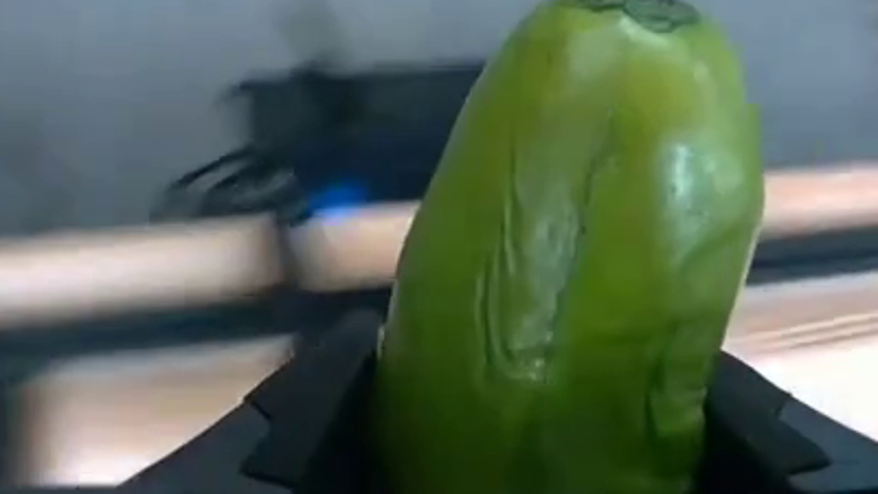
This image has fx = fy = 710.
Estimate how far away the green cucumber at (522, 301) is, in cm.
7.7
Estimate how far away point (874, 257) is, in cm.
29.3
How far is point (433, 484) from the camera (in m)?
0.08
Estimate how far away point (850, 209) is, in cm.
28.5
